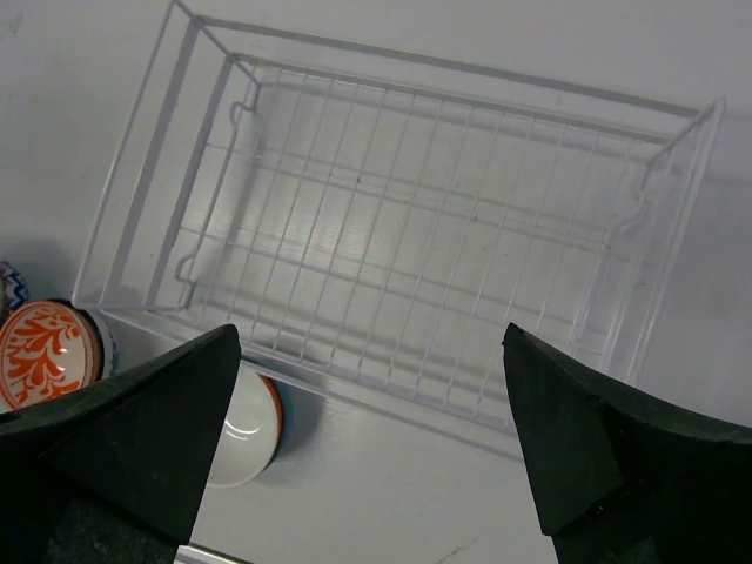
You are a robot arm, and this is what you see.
<question>Fingertips to the rack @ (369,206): how far (millimetres)?</question>
<answer>318</answer>
